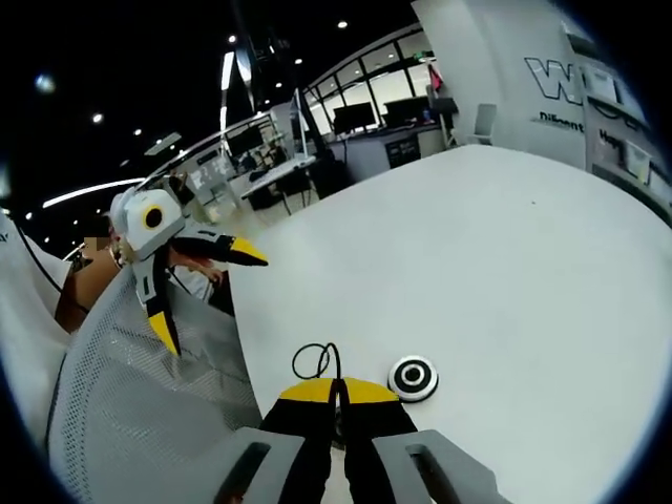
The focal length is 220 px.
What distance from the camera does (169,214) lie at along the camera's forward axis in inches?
8.00

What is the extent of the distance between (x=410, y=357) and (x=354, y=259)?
19.1cm

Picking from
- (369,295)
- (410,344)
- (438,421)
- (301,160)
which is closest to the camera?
(438,421)

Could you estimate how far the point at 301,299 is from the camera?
12.05 inches

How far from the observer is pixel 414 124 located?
69.33 inches

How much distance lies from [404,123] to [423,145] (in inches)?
16.38

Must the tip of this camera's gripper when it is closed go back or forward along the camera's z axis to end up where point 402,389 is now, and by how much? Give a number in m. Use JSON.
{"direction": "forward", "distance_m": 0.032}

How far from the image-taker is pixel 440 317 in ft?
0.711

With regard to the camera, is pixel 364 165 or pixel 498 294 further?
pixel 364 165

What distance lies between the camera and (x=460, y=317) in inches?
8.16

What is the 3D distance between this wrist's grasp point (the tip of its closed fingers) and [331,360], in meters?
0.101

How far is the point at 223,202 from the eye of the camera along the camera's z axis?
3.471 m

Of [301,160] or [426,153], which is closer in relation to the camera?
[301,160]

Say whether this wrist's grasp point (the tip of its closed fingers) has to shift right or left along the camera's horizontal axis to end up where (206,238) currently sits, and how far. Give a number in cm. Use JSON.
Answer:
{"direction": "left", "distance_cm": 16.4}

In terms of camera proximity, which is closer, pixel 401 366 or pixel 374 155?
pixel 401 366

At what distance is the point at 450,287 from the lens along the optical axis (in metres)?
0.242

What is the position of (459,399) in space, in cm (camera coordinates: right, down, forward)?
(10.3, 11.3, 14.5)

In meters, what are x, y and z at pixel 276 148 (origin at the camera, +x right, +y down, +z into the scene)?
(-1.014, -1.929, 3.161)

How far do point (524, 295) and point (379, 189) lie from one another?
0.440 metres

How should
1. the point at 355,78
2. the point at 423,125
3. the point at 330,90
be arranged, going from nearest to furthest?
the point at 423,125
the point at 355,78
the point at 330,90

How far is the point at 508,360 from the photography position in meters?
0.150

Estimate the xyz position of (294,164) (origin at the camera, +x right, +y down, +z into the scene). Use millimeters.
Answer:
(-151, -349, 690)

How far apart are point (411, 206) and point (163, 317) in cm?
44.7

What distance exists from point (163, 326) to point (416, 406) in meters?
0.248

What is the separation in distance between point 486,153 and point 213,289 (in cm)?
116.2

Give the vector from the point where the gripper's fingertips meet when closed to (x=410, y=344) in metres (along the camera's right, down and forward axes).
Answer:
(0.067, 0.016, 0.079)

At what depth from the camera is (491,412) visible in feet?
0.404
